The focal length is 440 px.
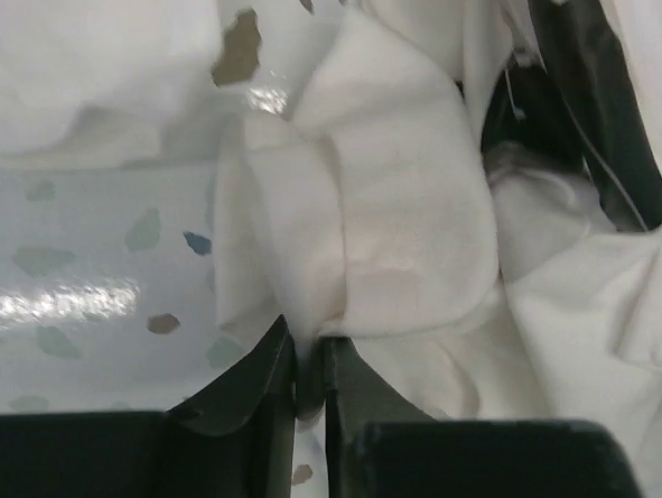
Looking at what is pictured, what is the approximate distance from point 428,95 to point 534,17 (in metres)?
0.036

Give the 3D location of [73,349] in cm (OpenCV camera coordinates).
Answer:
(-8.8, 3.4, 14.9)

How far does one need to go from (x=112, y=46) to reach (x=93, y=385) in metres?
0.112

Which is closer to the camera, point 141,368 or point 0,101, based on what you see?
point 0,101

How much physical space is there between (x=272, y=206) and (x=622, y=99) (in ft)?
0.309

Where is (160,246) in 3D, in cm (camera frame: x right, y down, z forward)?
(-5.7, -0.1, 14.8)

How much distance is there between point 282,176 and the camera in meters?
0.129

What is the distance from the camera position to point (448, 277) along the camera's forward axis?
0.424ft

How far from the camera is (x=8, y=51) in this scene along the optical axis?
0.368 ft

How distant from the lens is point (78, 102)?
0.390 ft

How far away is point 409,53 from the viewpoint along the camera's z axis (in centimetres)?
14.0

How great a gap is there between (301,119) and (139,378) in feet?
0.353

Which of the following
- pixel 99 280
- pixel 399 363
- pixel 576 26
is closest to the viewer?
pixel 576 26

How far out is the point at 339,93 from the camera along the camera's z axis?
0.139m

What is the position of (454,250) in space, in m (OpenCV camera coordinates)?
(0.037, 0.001, 0.129)

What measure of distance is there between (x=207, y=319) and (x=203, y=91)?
0.078m

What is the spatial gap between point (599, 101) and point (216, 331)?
13.8cm

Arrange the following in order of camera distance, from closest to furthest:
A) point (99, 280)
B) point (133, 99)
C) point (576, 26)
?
point (576, 26)
point (133, 99)
point (99, 280)

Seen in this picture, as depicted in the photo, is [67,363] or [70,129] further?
[67,363]

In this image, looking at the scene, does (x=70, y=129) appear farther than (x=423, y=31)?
No

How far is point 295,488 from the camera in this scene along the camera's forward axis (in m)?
0.184

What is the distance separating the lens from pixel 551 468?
0.101ft

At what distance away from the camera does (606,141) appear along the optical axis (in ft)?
0.356
